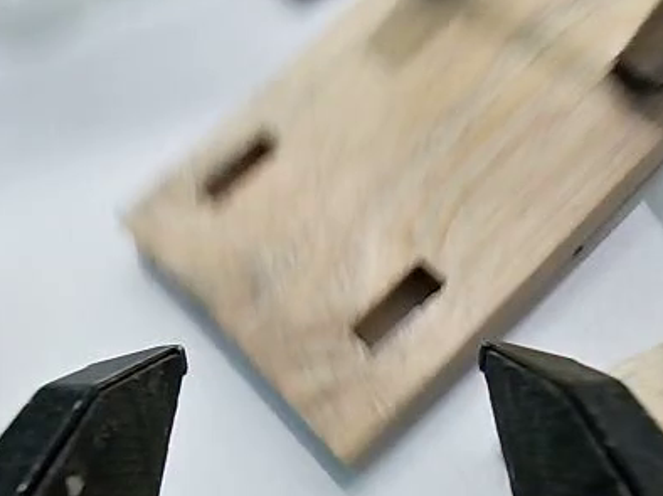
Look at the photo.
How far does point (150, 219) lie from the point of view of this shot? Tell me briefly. Maybe 22 cm.
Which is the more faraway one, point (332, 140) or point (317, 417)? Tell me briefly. Point (332, 140) lies farther out.
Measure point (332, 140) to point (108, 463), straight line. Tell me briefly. My estimate is 17 cm.
